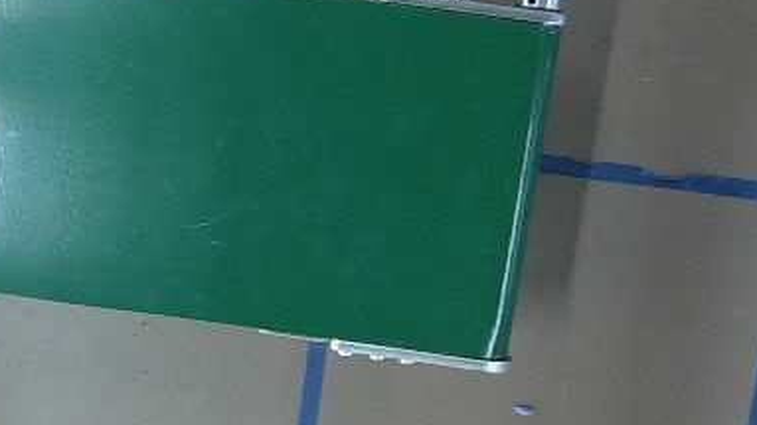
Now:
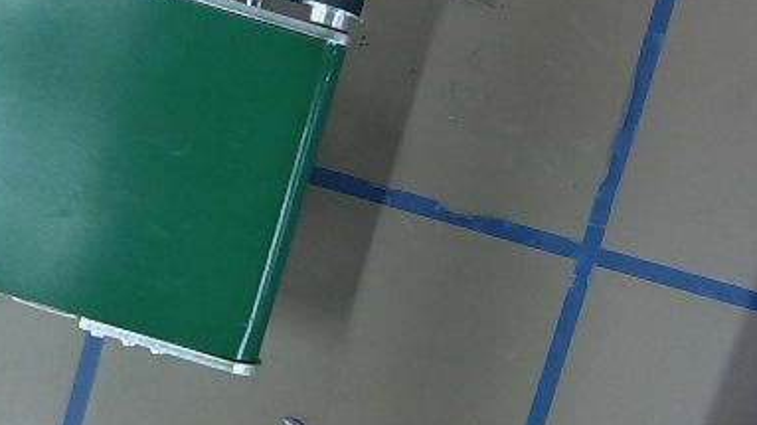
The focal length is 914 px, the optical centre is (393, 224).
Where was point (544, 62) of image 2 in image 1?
[736, 9]
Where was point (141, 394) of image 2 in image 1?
[369, 403]
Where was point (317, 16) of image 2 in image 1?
[529, 0]
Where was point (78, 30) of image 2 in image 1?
[291, 53]
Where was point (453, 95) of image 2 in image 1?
[647, 57]
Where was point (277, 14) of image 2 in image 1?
[490, 5]
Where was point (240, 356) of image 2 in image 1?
[490, 355]
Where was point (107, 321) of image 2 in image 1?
[357, 339]
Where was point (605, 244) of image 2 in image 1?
out of view
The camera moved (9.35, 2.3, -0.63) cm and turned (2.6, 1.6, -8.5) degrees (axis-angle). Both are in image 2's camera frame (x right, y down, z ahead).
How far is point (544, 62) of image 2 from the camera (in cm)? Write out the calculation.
Match in image 1: (736, 9)
Lens distortion: small
Corrected for the turn = (736, 9) rotated by (-2.6, -1.6, 8.5) degrees = (729, 104)
Disparity in x = 729 − 544 = 185 px
Pixels from centre = 729 − 393 = 336 px
Depth = (focal length × move right − pixels from centre × move ahead) / disparity = (914 × 9.35 − 336 × (-0.63)) / 185 = (8545.9 − (-211.68)) / 185 = 8757.58 / 185 = 47.3 cm
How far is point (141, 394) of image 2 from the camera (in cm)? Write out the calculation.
Match in image 1: (369, 403)
Lens distortion: small
Corrected for the turn = (369, 403) rotated by (-2.6, -1.6, 8.5) degrees = (314, 439)
Disparity in x = 314 − 141 = 173 px
Pixels from centre = 314 − 393 = -79 px
Depth = (focal length × move right − pixels from centre × move ahead) / disparity = (914 × 9.35 − (-79) × (-0.63)) / 173 = (8545.9 − 49.77) / 173 = 8496.13 / 173 = 49.1 cm
